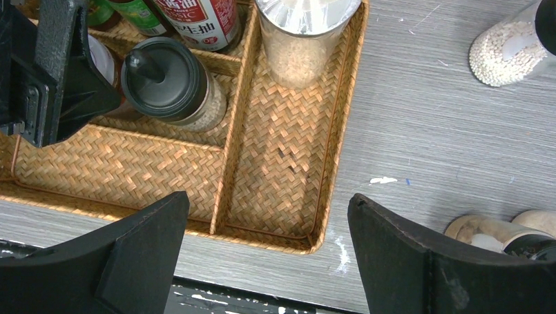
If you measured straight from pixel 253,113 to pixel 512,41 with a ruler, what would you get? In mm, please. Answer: 255 millimeters.
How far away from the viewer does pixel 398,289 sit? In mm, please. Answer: 91 millimeters.
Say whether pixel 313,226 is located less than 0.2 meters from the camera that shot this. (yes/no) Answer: No.
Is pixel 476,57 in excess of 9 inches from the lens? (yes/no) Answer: Yes.
